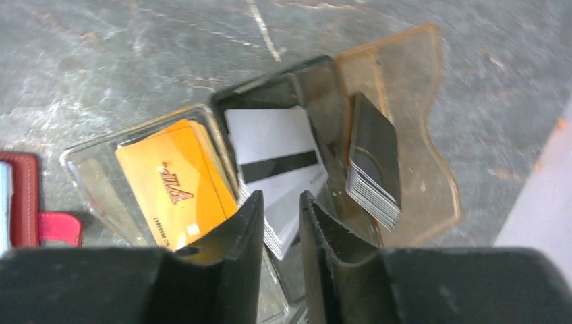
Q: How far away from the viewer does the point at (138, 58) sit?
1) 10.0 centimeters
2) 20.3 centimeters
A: 2
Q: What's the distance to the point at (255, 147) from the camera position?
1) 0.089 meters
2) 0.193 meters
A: 2
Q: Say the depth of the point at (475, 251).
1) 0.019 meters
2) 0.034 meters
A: 2
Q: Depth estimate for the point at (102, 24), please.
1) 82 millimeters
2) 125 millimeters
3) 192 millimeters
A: 3
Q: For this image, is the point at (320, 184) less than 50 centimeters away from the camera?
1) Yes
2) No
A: 1
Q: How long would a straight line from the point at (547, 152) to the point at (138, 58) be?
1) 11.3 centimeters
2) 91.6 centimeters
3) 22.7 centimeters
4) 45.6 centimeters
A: 4
